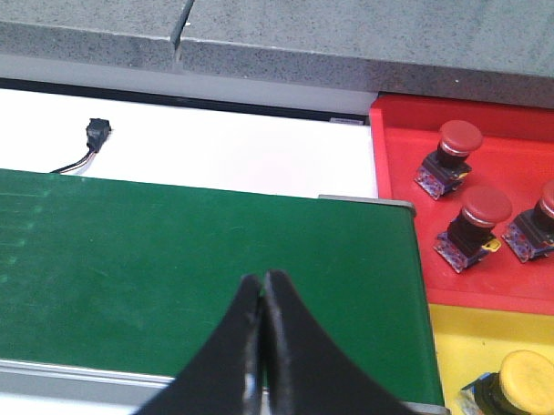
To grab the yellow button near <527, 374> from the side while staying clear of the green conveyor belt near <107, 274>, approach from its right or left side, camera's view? right
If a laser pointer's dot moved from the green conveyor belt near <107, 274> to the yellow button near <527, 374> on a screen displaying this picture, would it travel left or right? right
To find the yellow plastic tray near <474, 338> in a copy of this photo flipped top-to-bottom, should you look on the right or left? right
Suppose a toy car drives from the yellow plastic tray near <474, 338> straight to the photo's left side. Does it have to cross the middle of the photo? yes
